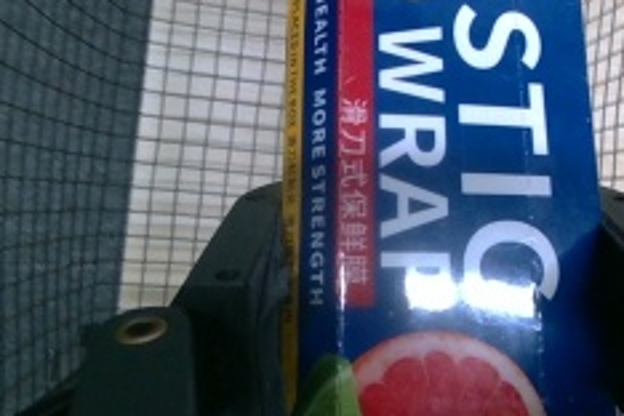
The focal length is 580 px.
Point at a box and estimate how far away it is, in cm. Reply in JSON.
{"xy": [454, 412], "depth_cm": 7.7}
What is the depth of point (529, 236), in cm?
8.5
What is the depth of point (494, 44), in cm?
9.1
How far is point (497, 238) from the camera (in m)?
0.084
